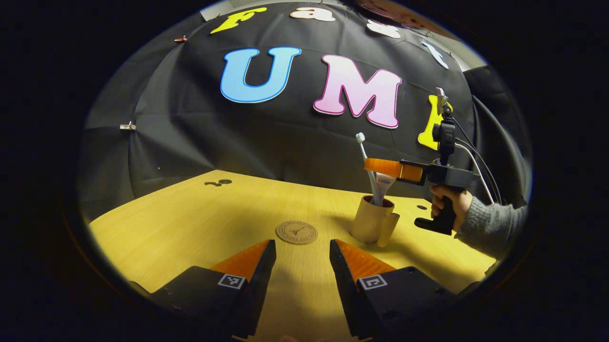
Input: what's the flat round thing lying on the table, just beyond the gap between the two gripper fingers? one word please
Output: coaster
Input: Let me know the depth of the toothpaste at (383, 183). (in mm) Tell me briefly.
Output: Close to 283 mm.
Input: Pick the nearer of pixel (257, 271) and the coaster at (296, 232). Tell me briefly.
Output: Going with pixel (257, 271).
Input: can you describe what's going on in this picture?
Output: a fisheye view shows a light wooden table with a round coaster and a cup on it, with two gripper fingers in the foreground. on the right, a hand in a grey sleeve holds another gripper with orange fingers by the items in the cup. behind the table is a black cloth backdrop with big colourful letters on it.
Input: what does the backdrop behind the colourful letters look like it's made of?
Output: black fabric
